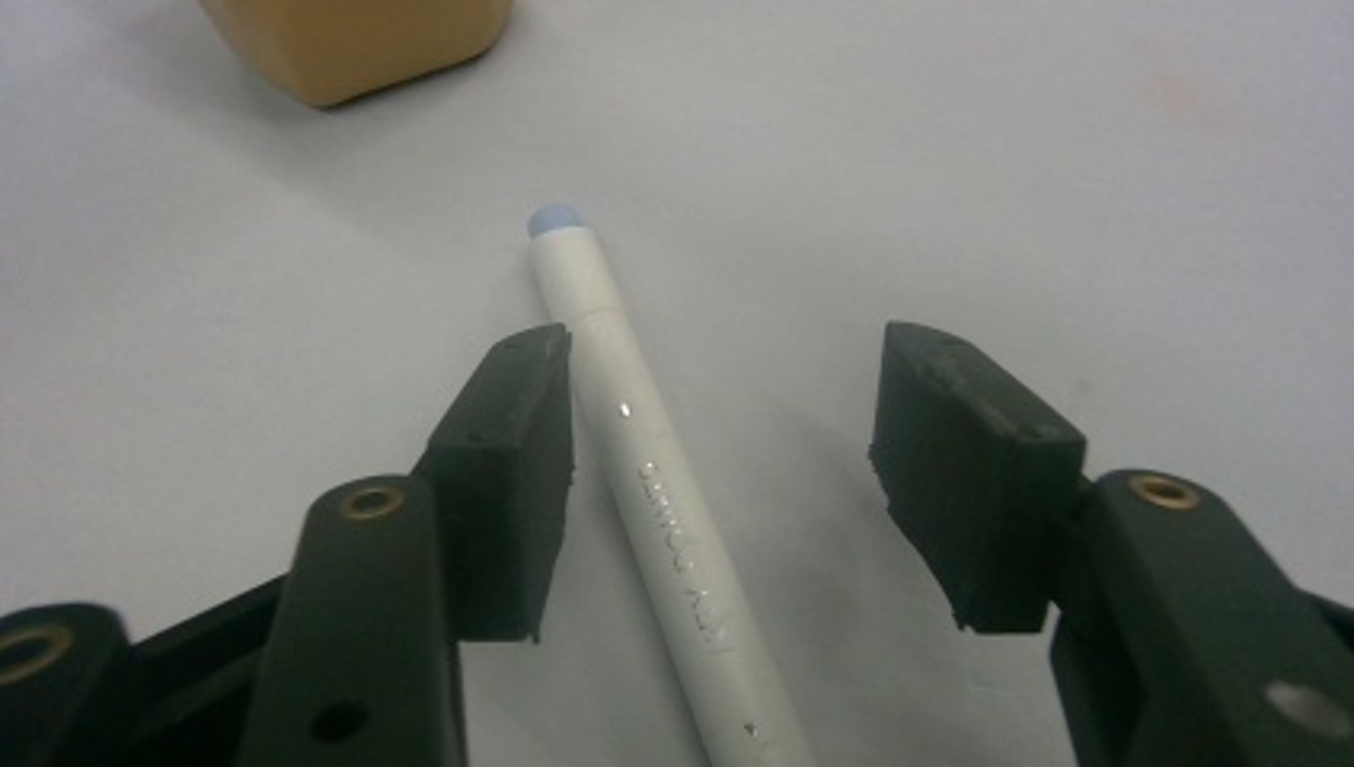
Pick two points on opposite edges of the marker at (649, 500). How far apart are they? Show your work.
Actual size ≈ 1.2 cm
Edges: (621, 512), (695, 481)
Size in pixels = √((695 − 621)² + (512 − 481)²) = 80 px
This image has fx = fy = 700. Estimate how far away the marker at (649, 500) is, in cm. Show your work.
Depth = focal length × actual size / size in pixels = 700 × 1.2 / 80 = 10.5 cm
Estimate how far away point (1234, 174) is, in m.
0.152
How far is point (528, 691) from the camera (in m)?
0.095
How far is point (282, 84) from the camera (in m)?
0.152
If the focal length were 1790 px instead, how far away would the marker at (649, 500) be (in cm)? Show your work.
Depth = focal length × actual size / size in pixels = 1790 × 1.2 / 80 = 26.9 cm
